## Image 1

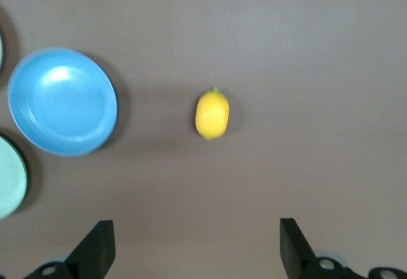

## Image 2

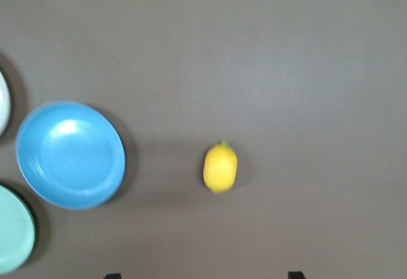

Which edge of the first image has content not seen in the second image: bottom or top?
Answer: bottom
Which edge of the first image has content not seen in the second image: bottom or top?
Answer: bottom
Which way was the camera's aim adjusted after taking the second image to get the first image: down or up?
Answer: down
